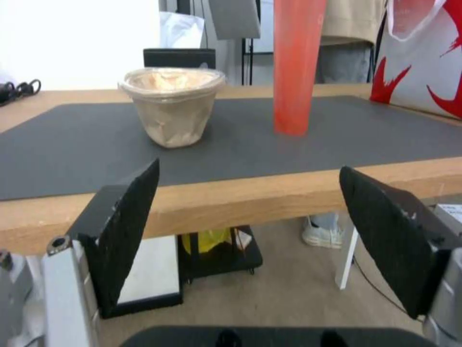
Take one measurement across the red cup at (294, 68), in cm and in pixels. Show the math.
Physical size: about 6.1 cm
Edge pixels: (273, 68), (315, 68)
Size in pixels = 315 - 273 = 42 px
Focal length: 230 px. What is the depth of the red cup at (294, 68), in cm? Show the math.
Depth = focal length * physical size / size in pixels = 230 * 6.1 / 42 = 33.4 cm
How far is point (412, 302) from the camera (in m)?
0.079
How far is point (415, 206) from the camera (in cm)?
8.4
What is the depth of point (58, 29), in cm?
68.8
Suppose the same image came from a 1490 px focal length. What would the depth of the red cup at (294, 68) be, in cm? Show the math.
Depth = focal length * physical size / size in pixels = 1490 * 6.1 / 42 = 216.4 cm
